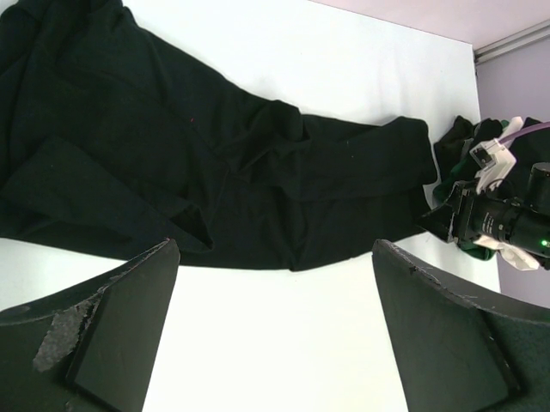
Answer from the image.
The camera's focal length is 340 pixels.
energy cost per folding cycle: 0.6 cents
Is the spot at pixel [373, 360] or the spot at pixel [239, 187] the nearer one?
The spot at pixel [239, 187].
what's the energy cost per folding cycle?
0.6 cents
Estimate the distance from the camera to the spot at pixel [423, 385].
~3.9 in.
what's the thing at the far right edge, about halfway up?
It's a black and white mechanical device, probably part of another robot arm or gripper.
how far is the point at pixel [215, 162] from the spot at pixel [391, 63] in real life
~15.8 in.
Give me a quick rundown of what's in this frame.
A dark piece of cloth, possibly a garment, is spread with some folds across a white surface. Two dark gripper fingers come in from the bottom corners. At the right edge there's another black and white mechanical part with a purple cable, next to more dark cloth.
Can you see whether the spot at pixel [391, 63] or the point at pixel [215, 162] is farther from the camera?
The spot at pixel [391, 63].
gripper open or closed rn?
Open
